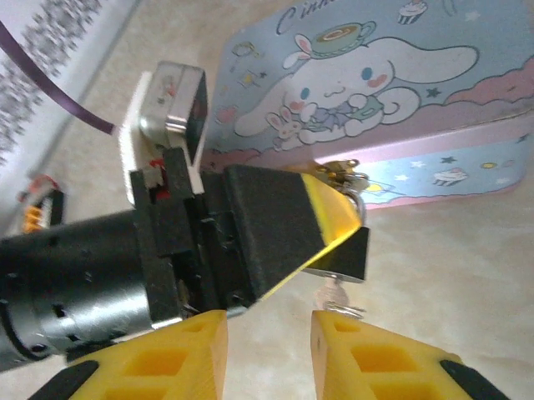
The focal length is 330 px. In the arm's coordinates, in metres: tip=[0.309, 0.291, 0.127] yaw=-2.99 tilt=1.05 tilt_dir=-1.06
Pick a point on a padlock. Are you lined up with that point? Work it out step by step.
Padlock: at (345, 257)
Where the gripper would land if it went straight down: (377, 352)
Offset right in the picture ≈ 0.003 m
Offset up in the picture ≈ 0.040 m
Picture right, in the arm's axes = (cos(yaw), sin(yaw)) = (cos(-2.99), sin(-2.99)) = (-0.989, -0.151)
Picture up, in the arm's axes = (-sin(yaw), cos(yaw)) = (0.151, -0.989)
Move = offset right * picture right + offset up * picture up = 0.003 * (-0.989, -0.151) + 0.040 * (0.151, -0.989) = (0.003, -0.040) m
Goal = tip + move = (0.309, 0.291) + (0.003, -0.040) = (0.312, 0.251) m
Distance to move = sqrt(0.003^2 + (-0.040)^2) = 0.040 m
Lined up (within 0.02 m)? 0.040 >= 0.02, so no
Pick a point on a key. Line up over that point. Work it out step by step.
Key: at (334, 297)
Where the gripper would land if it went straight down: (377, 352)
Offset right in the picture ≈ -0.008 m
Offset up in the picture ≈ 0.023 m
Picture right, in the arm's axes = (cos(yaw), sin(yaw)) = (cos(-2.99), sin(-2.99)) = (-0.989, -0.151)
Picture up, in the arm's axes = (-sin(yaw), cos(yaw)) = (0.151, -0.989)
Move = offset right * picture right + offset up * picture up = -0.008 * (-0.989, -0.151) + 0.023 * (0.151, -0.989) = (0.011, -0.022) m
Goal = tip + move = (0.309, 0.291) + (0.011, -0.022) = (0.320, 0.269) m
Distance to move = sqrt(0.011^2 + (-0.022)^2) = 0.025 m
Lined up already (within 0.02 m)? 0.025 >= 0.02, so no
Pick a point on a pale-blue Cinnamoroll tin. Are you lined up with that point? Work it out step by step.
Pale-blue Cinnamoroll tin: at (400, 92)
Where the gripper would land if it went straight down: (377, 352)
Offset right in the picture ≈ 0.047 m
Offset up in the picture ≈ 0.104 m
Picture right, in the arm's axes = (cos(yaw), sin(yaw)) = (cos(-2.99), sin(-2.99)) = (-0.989, -0.151)
Picture up, in the arm's axes = (-sin(yaw), cos(yaw)) = (0.151, -0.989)
Move = offset right * picture right + offset up * picture up = 0.047 * (-0.989, -0.151) + 0.104 * (0.151, -0.989) = (-0.031, -0.110) m
Goal = tip + move = (0.309, 0.291) + (-0.031, -0.110) = (0.278, 0.181) m
Distance to move = sqrt((-0.031)^2 + (-0.110)^2) = 0.114 m
Lined up (within 0.02 m)? 0.114 >= 0.02, so no
